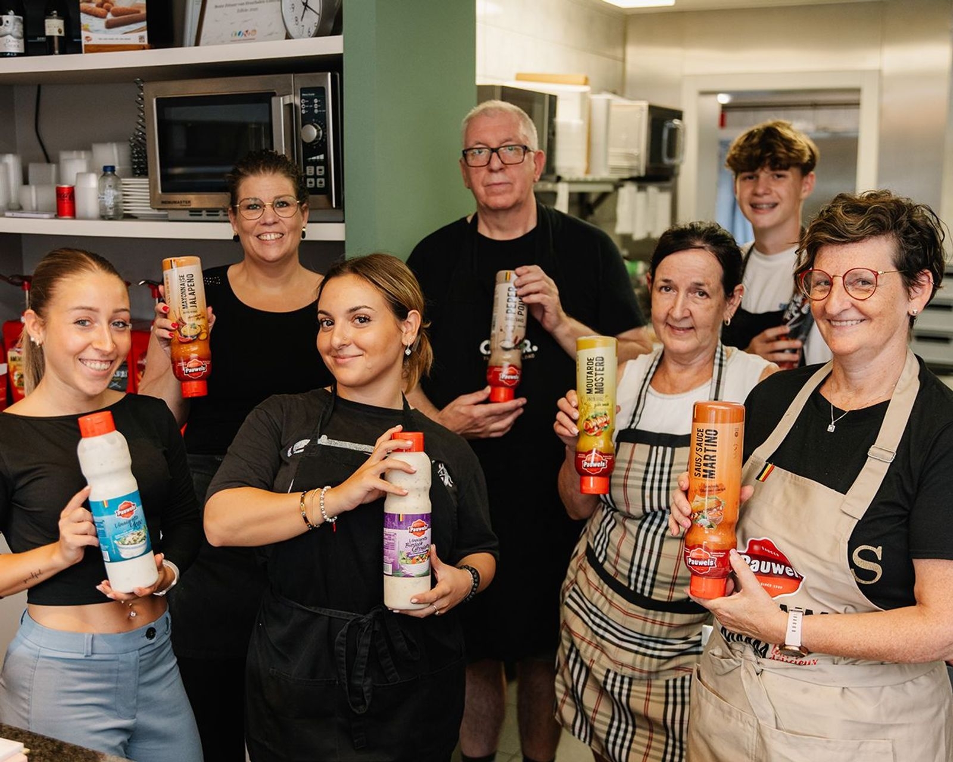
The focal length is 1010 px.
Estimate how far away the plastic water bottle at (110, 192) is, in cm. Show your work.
Edge pixels: (109, 165), (111, 219)
Actual size ≈ 16.5 cm
Size in the image = √((111 − 109)² + (219 − 165)²) = 54 px
Distance = focal length × actual size / size in the image = 1010 × 16.5 / 54 = 308.6 cm
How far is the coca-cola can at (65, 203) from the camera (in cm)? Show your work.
Edge pixels: (65, 185), (66, 218)
Actual size ≈ 10.2 cm
Size in the image = √((66 − 65)² + (218 − 185)²) = 33 px
Distance = focal length × actual size / size in the image = 1010 × 10.2 / 33 = 312.2 cm
